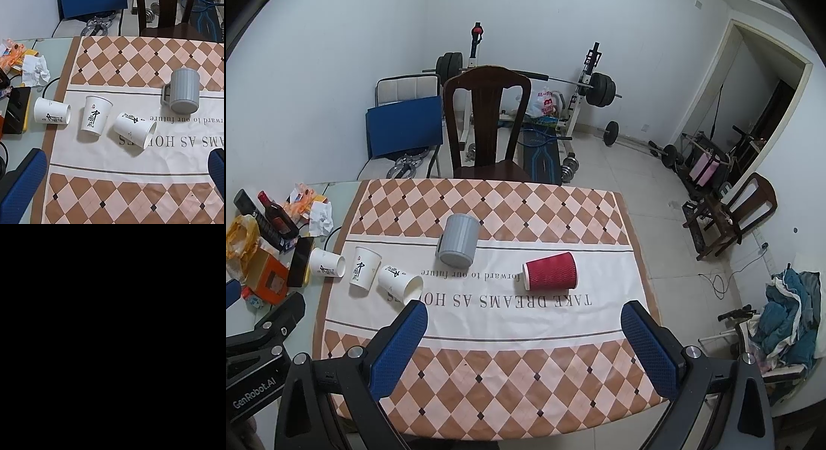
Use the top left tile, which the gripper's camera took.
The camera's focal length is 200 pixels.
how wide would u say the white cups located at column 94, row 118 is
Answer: 62 mm.
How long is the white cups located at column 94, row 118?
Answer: 90 mm.
